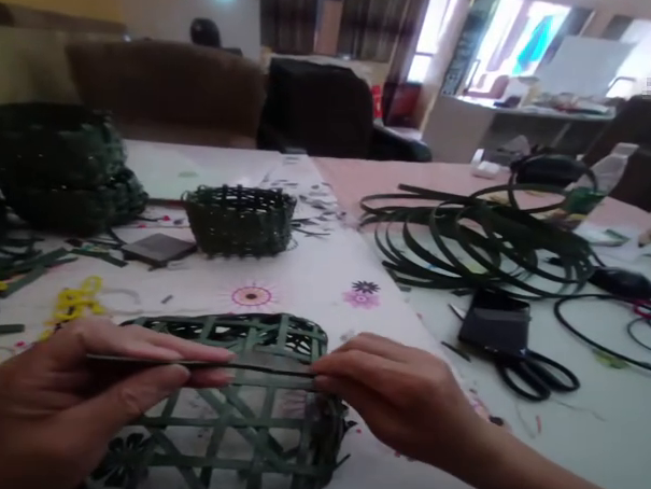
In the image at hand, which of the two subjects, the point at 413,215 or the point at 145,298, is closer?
the point at 145,298

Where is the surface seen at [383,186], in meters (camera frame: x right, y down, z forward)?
(0.144, -0.185, 0.926)

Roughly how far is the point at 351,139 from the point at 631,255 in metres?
1.277

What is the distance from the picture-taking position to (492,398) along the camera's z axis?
0.322 meters

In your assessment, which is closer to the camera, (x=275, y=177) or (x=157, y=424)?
(x=157, y=424)

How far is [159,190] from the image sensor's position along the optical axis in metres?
0.728

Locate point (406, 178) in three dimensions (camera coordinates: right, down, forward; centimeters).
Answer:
(22.8, -23.7, 103.9)

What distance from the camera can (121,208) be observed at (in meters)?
0.572

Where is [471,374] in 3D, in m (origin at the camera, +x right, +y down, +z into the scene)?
(0.165, 0.191, 0.350)

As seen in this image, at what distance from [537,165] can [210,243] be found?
1057 millimetres

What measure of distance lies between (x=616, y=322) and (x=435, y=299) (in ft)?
0.878

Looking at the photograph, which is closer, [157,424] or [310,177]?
[157,424]

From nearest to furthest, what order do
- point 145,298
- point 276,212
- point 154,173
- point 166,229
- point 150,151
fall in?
1. point 145,298
2. point 276,212
3. point 166,229
4. point 154,173
5. point 150,151

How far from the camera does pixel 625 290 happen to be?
1.844 feet

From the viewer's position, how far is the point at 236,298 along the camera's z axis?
0.438 meters

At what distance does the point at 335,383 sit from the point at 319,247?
42.1cm

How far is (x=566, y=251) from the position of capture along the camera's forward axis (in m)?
0.669

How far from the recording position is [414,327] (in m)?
0.418

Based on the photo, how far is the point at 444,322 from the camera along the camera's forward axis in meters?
0.436

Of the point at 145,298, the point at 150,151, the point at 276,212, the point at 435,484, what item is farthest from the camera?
the point at 150,151

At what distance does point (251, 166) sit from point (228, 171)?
0.100m

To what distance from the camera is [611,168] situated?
0.725 metres

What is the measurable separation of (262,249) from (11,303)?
328mm
